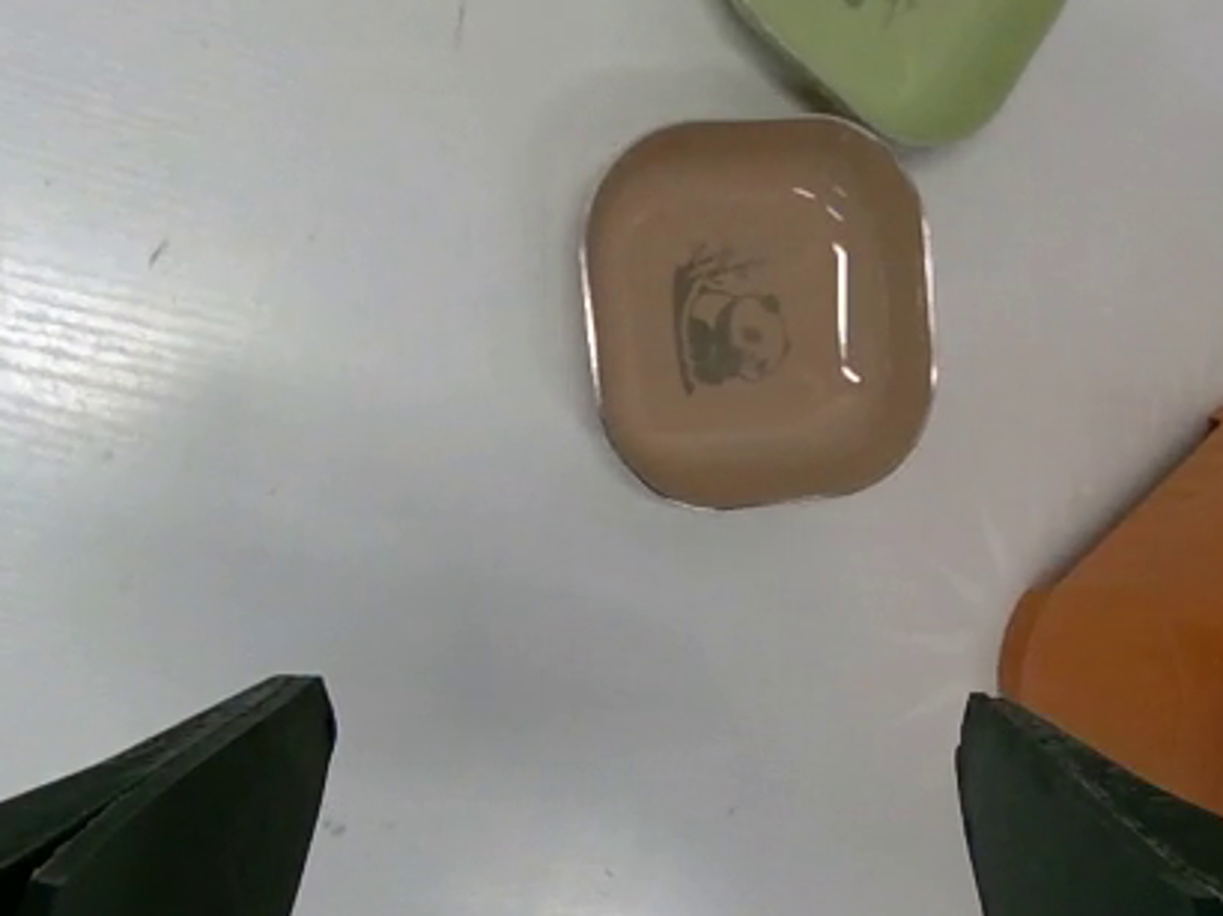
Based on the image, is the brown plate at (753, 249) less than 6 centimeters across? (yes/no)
No
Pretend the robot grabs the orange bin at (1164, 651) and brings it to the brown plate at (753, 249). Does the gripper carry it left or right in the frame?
Left
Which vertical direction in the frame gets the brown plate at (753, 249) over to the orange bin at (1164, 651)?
Down
